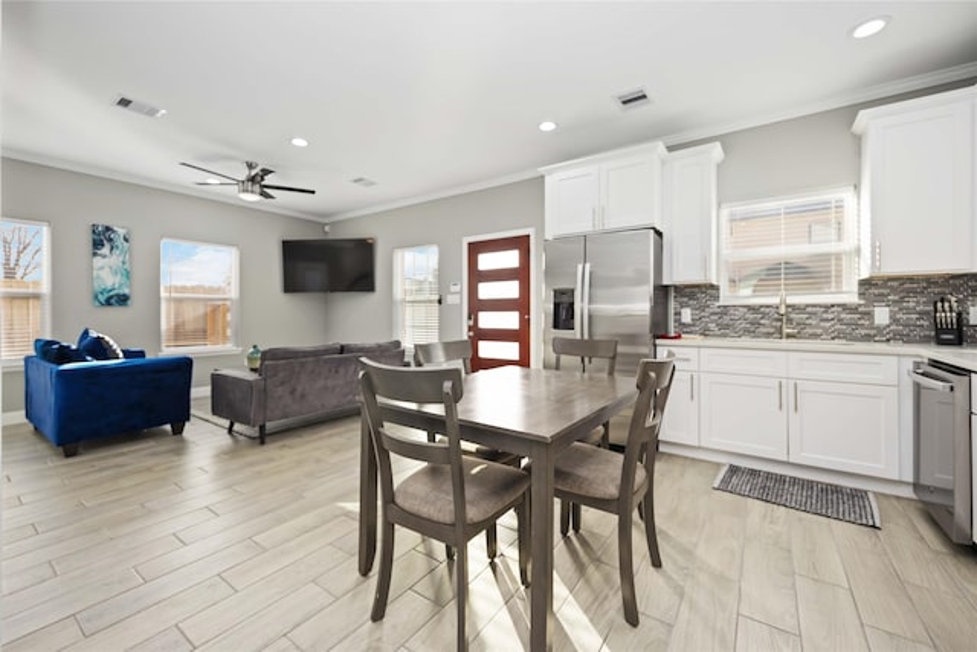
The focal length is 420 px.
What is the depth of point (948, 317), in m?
2.74
